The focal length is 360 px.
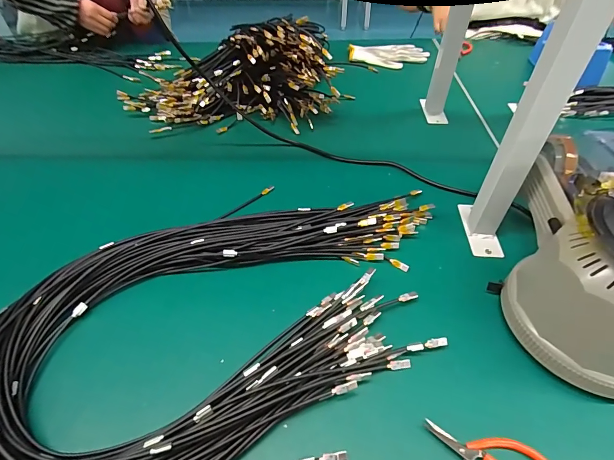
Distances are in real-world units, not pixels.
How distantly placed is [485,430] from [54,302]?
46.7cm

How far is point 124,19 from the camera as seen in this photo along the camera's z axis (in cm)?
102.7

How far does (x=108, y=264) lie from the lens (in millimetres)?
436

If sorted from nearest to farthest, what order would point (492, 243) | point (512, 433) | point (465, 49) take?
point (512, 433) → point (492, 243) → point (465, 49)

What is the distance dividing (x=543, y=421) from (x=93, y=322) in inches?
18.87

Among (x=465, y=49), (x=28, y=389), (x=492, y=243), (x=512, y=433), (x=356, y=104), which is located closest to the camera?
(x=512, y=433)

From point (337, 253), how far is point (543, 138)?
0.26 meters

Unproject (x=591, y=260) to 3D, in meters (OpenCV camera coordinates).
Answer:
(0.246, 0.026, 0.310)

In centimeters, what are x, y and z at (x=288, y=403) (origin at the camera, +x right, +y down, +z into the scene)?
(-1.7, 16.3, 33.7)

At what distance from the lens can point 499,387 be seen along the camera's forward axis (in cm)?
34.6

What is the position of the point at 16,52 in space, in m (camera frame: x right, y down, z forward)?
(-0.791, -0.485, 0.971)

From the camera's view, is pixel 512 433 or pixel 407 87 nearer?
pixel 512 433

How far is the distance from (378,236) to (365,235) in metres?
0.02

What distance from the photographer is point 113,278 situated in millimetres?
437

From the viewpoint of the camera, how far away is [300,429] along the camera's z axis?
33.0 cm

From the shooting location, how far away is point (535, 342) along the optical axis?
0.36 metres

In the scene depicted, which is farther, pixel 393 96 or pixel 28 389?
pixel 393 96

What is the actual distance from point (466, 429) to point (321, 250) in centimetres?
24.2

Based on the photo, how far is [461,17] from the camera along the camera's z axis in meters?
0.61

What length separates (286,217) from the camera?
0.48 metres

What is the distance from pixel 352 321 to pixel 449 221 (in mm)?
229

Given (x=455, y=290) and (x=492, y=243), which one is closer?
(x=455, y=290)

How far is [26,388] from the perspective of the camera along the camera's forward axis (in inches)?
14.01
